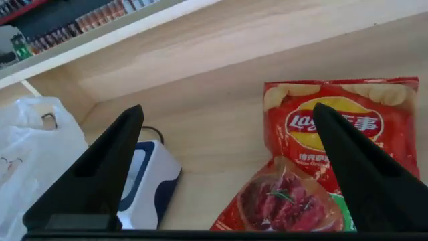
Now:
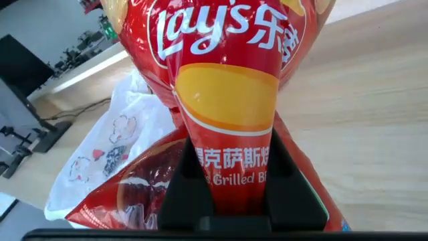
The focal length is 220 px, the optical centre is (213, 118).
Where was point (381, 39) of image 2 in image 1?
[289, 75]
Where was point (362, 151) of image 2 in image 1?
hidden
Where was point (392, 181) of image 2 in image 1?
hidden
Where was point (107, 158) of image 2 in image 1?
out of view
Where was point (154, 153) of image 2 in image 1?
on the gripper
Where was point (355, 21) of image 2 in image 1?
[268, 59]
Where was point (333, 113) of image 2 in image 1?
[248, 149]
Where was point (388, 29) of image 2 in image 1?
[294, 67]
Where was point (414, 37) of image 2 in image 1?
[314, 75]
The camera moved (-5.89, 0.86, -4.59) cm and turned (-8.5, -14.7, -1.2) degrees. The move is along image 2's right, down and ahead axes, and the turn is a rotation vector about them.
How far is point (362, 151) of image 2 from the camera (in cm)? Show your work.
Match in image 1: hidden, so can't triangulate
Estimated depth ≈ 28.5 cm
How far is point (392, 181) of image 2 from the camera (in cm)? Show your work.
Match in image 1: hidden, so can't triangulate
Estimated depth ≈ 24.8 cm
